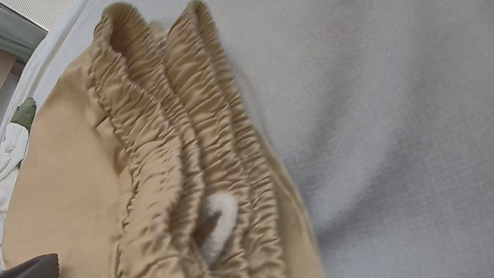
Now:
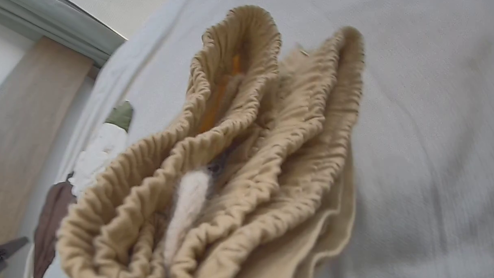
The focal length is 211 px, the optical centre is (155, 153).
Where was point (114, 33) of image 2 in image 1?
[36, 26]
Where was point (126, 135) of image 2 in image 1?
[27, 133]
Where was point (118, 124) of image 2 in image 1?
[21, 123]
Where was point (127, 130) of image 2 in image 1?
[28, 128]
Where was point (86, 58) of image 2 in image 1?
[8, 54]
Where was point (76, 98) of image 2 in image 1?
[1, 99]
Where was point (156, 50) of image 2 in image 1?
[62, 43]
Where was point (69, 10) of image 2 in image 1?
out of view
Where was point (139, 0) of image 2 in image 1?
out of view
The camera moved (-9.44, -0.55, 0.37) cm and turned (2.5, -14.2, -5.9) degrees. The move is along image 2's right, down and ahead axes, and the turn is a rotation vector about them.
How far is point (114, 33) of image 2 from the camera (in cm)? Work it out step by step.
Same point in image 1: (36, 26)
Lens distortion: too large to triangulate
Estimated depth ≈ 119.0 cm
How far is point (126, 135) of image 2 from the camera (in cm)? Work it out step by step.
Same point in image 1: (27, 133)
Lens distortion: too large to triangulate
Estimated depth ≈ 45.3 cm
